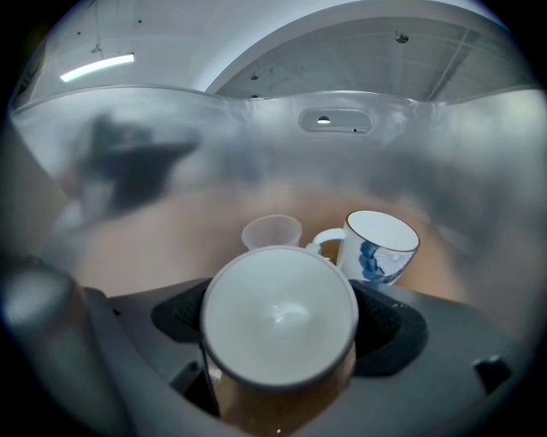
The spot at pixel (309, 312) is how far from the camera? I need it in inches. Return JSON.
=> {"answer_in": 2.7}
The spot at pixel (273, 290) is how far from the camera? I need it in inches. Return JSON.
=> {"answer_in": 3.1}
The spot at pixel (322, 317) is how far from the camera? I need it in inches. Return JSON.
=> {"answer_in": 2.5}
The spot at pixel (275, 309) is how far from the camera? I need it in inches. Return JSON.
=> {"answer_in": 3.0}
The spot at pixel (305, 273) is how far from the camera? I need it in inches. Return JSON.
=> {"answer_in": 3.1}
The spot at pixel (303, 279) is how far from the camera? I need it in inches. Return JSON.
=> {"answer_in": 3.0}
